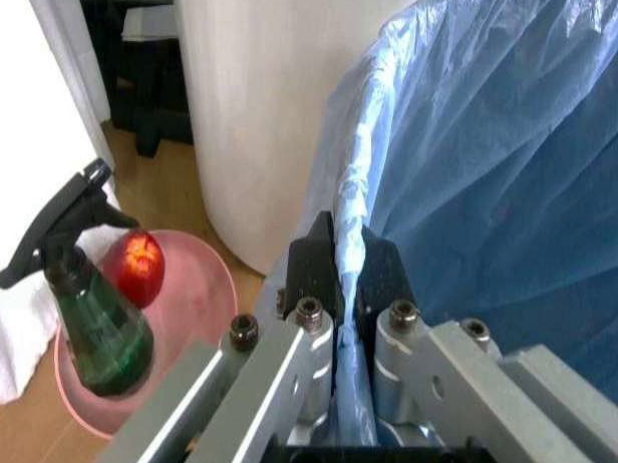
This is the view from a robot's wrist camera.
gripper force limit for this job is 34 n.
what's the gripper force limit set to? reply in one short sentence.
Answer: the gripper force limit is 34 n.
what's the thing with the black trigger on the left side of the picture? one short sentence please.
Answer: it's a spray bottle.
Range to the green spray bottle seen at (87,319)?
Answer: ~29.7 cm
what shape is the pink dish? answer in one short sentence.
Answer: the pink dish is round.
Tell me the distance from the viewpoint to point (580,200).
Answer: ~20.4 cm
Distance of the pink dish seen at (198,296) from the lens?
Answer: ~46.0 cm
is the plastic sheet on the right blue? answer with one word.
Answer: yes
